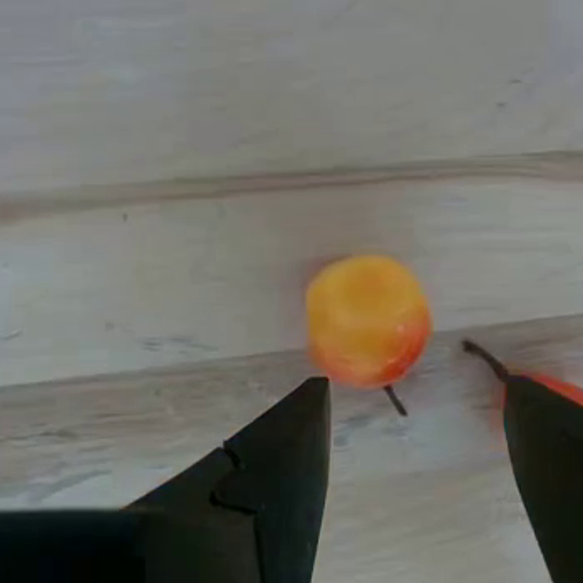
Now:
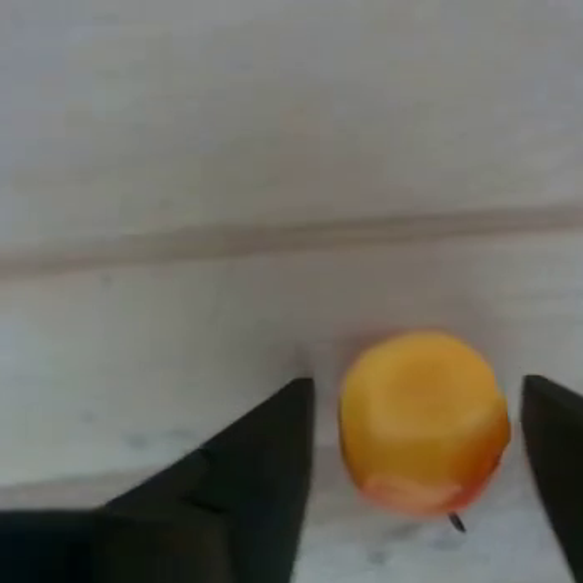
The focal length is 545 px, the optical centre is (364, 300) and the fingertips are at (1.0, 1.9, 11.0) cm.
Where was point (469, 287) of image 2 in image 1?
[402, 221]
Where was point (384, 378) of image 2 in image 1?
[339, 287]
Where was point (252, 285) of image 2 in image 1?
[236, 219]
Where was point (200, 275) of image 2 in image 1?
[196, 212]
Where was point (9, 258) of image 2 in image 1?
[50, 198]
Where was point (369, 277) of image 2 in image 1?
[325, 212]
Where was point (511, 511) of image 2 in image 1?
[445, 405]
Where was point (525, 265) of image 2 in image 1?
[444, 205]
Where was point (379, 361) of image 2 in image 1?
[336, 275]
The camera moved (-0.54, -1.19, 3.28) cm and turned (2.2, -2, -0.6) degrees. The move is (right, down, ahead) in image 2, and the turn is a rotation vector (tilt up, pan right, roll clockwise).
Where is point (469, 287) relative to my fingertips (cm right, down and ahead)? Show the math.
In image 1: (402, 221)
Lens distortion: small
With the camera's turn undone = (402, 221) rotated by (-2.2, 2, 0.6) degrees = (422, 243)
Shift in x = 422 - 469 = -47 px
Pixels from centre = 422 - 364 = 58 px
Depth = (focal length * move right - pixels from centre * move ahead) / shift = (545 * (-0.54) - 58 * 3.28) / (-47) = (-294.3 - 190.24) / (-47) = -484.54 / (-47) = 10.3 cm
Right of the camera = (x - centre x) * depth / focal length = (469 - 364) * 10.3 / 545 = 2.0 cm
Down from the camera = (y - centre y) * depth / focal length = (287 - 300) * 10.3 / 545 = -0.2 cm
Offset = (right, down, depth) - fingertips = (2.0, -0.2, 10.3) - (1.0, 1.9, 11.0) = (1.0, -2.1, -0.7) cm
Between the fingers? no
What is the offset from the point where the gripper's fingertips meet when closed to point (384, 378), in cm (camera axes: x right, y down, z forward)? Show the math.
In image 1: (339, 287)
Lens distortion: small
With the camera's turn undone = (339, 287) rotated by (-2.2, 2, 0.6) degrees = (358, 308)
Shift in y = 308 - 378 = -70 px
Pixels from centre = 308 - 300 = 8 px
Depth = (focal length * move down - pixels from centre * move ahead) / shift = (545 * (-1.19) - 8 * 3.28) / (-70) = (-648.55 - 26.24) / (-70) = -674.79 / (-70) = 9.6 cm
Right of the camera = (x - centre x) * depth / focal length = (384 - 364) * 9.6 / 545 = 0.4 cm
Down from the camera = (y - centre y) * depth / focal length = (378 - 300) * 9.6 / 545 = 1.4 cm
Offset = (right, down, depth) - fingertips = (0.4, 1.4, 9.6) - (1.0, 1.9, 11.0) = (-0.6, -0.5, -1.4) cm
Between the fingers? yes
